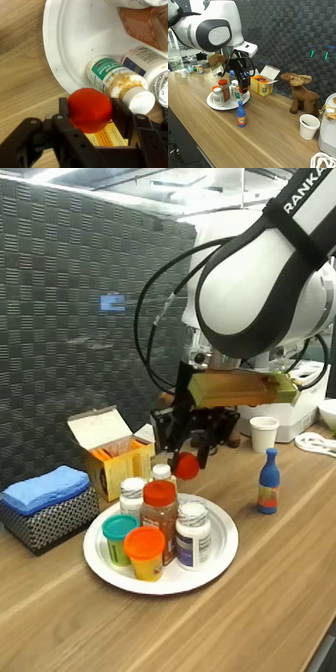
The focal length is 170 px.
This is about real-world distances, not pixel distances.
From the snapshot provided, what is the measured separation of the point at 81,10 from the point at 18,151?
17.1 cm

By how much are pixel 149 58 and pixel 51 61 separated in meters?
0.11

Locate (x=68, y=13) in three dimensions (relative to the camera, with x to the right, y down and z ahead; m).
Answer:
(-0.018, -0.080, 0.196)

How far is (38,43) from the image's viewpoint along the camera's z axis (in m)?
0.21

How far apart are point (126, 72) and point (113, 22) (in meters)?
0.08

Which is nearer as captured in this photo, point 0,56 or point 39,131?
point 39,131

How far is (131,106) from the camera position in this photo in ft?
0.54

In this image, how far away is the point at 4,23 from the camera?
0.621 feet

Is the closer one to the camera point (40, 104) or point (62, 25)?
point (62, 25)

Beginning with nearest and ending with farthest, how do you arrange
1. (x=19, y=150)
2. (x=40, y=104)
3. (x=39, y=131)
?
(x=19, y=150) < (x=39, y=131) < (x=40, y=104)

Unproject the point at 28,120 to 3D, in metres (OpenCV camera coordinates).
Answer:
(-0.037, 0.025, 0.113)

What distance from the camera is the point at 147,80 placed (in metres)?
0.20

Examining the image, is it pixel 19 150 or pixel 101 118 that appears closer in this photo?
pixel 19 150

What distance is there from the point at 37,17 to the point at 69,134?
0.15 meters

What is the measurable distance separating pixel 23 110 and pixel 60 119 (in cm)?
15.3

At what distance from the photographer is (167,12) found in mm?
145

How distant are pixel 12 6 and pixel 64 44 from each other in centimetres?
7.3

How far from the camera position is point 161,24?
15.0cm

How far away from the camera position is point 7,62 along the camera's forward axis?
8.31 inches

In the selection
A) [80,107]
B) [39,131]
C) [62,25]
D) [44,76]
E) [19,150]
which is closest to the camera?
[19,150]

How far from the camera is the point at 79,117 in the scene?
0.489 ft

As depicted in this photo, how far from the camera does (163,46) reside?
0.520 ft

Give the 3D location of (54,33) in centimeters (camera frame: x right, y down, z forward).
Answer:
(-3.3, -5.7, 19.0)
